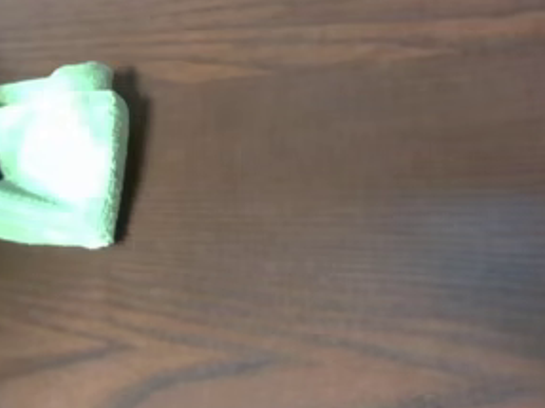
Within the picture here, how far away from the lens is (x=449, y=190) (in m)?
0.33

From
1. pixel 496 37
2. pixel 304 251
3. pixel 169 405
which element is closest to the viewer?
pixel 169 405

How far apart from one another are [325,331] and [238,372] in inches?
1.93

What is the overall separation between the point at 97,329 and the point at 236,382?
0.303ft

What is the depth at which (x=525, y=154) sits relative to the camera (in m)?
0.33

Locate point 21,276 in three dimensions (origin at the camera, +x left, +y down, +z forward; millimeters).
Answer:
(163, 47, 380)

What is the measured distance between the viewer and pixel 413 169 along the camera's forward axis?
0.34 metres

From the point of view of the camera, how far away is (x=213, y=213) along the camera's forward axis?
36.2 cm

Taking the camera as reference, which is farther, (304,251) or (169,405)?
(304,251)

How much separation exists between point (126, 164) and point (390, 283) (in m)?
0.18

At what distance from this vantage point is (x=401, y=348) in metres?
0.30

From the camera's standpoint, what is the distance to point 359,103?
37.0 cm

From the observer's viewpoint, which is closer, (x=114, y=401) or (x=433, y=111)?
(x=114, y=401)

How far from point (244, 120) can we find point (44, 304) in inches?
6.65

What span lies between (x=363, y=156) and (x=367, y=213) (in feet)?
0.11

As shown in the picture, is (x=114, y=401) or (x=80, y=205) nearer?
(x=114, y=401)

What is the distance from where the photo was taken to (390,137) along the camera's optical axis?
1.166ft

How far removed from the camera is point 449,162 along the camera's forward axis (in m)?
0.34

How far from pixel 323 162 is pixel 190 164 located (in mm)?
82

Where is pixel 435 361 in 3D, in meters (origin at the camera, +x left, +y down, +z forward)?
(-0.072, 0.072, 0.296)

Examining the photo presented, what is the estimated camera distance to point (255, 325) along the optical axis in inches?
12.78

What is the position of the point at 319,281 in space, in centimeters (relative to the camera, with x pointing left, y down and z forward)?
(-2.3, 4.0, 32.7)

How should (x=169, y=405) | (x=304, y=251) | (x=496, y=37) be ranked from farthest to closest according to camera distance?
(x=496, y=37) → (x=304, y=251) → (x=169, y=405)
